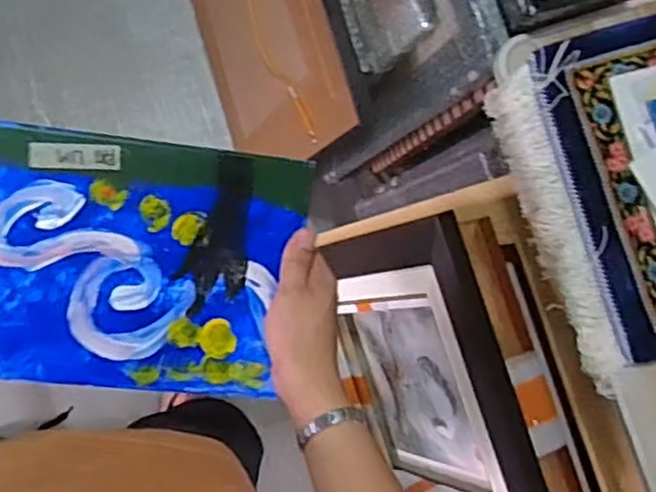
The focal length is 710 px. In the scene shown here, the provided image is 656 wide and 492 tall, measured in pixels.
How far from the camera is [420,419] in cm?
121.4

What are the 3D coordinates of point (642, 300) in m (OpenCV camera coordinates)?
(0.277, 0.046, 0.669)

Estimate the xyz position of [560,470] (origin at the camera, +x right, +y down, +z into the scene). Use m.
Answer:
(0.265, 0.257, 0.879)

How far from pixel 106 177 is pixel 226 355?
169 mm

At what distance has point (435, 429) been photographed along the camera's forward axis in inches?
46.40

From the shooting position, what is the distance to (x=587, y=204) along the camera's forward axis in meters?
0.663

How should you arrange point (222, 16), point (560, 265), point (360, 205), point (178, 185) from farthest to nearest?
point (360, 205) > point (222, 16) > point (560, 265) > point (178, 185)

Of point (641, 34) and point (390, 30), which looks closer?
point (641, 34)

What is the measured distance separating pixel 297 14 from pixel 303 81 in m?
0.091

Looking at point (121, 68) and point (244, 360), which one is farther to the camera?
point (121, 68)

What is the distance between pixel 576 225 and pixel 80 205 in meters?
0.429

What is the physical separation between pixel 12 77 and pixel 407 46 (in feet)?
2.945

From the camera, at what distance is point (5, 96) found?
1328 millimetres

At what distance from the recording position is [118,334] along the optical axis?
548mm

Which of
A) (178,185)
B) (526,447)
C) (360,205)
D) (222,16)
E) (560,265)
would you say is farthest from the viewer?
(360,205)

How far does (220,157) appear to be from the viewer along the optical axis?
545 millimetres

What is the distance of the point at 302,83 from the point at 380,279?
0.281 meters

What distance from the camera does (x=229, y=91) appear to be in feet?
4.263

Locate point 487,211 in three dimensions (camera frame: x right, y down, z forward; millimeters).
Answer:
(187, -43, 871)

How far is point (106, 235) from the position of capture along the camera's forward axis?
52.9 centimetres

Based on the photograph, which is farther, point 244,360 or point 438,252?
point 438,252

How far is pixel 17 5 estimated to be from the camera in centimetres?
134.5

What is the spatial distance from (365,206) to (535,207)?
65.7cm
